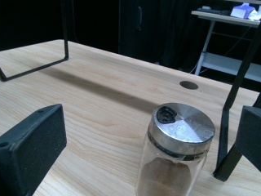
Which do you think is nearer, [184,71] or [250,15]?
[250,15]

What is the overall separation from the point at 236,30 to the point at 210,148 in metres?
1.727

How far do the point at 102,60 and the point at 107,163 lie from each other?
1.268 ft

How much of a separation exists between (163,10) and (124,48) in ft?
2.594

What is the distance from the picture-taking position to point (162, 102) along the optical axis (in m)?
0.379

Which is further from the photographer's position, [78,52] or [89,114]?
[78,52]

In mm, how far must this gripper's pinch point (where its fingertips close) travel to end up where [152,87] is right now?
328

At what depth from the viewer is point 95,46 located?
5.335 feet

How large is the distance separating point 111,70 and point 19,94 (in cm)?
23.2

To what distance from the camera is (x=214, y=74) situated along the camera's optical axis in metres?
1.933

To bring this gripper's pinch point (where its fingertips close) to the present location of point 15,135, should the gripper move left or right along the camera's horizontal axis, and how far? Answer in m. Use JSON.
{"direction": "left", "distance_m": 0.051}

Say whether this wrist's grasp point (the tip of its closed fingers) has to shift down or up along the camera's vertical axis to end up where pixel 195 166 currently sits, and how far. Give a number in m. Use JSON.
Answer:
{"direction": "down", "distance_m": 0.051}

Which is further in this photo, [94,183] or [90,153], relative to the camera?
[90,153]

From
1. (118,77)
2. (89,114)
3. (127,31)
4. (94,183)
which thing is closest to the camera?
(94,183)

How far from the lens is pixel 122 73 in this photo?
48.8 cm

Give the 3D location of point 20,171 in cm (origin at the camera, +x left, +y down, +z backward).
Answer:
(3.6, 2.4, -5.8)

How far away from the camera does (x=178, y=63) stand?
6.972 ft

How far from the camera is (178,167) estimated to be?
14.6 centimetres

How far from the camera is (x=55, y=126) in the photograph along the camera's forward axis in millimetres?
83

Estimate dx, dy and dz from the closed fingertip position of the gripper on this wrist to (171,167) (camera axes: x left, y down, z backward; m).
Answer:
(-0.023, 0.052, -0.035)

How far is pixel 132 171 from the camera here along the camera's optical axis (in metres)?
0.227

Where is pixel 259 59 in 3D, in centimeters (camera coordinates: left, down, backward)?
(-118.1, -35.4, -158.1)

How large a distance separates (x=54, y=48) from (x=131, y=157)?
51.9 cm

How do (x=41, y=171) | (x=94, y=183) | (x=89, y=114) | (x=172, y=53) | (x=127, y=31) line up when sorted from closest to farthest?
(x=41, y=171) → (x=94, y=183) → (x=89, y=114) → (x=127, y=31) → (x=172, y=53)

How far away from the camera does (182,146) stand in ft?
0.436

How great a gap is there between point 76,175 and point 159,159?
11.9cm

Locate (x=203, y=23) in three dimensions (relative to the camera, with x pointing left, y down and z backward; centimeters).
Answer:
(-76.8, -78.5, -183.7)
